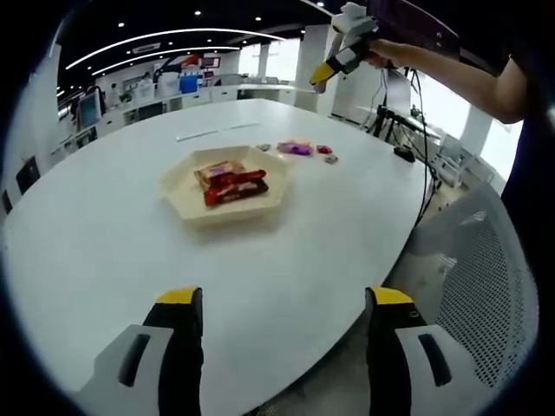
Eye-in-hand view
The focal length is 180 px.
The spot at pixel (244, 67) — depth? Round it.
Around 412 cm.
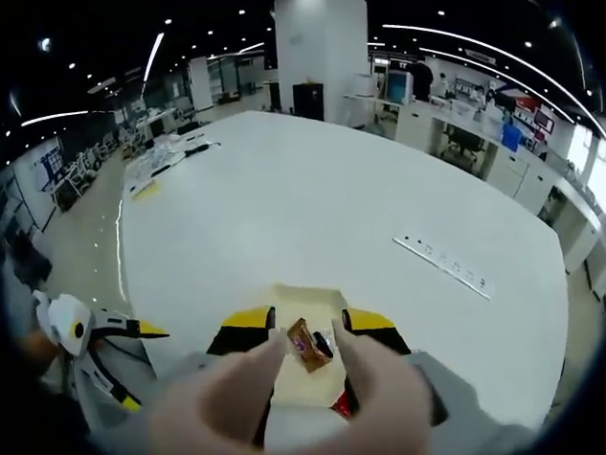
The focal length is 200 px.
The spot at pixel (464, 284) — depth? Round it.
Around 32 cm.
